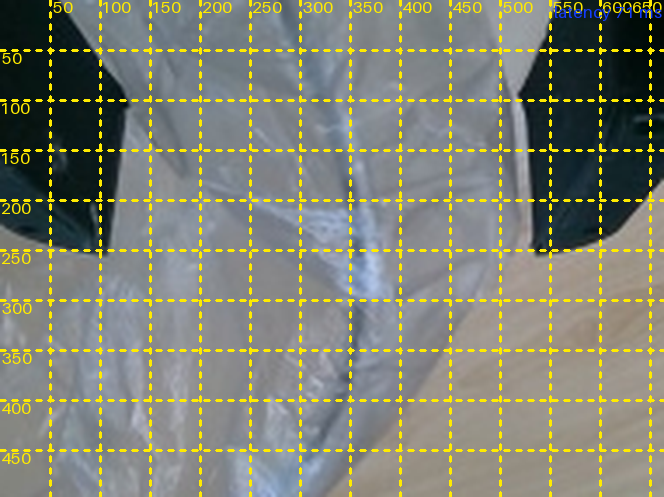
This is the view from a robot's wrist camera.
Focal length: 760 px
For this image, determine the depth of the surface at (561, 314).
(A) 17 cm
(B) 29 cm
B
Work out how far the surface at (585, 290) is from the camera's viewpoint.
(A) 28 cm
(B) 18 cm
A
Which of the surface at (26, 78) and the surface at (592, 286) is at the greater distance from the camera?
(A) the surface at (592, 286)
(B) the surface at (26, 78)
A
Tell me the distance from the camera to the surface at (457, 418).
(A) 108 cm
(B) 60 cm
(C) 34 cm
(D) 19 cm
C
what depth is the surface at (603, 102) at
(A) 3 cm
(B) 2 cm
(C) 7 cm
C
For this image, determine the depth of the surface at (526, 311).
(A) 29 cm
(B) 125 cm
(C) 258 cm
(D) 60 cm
A
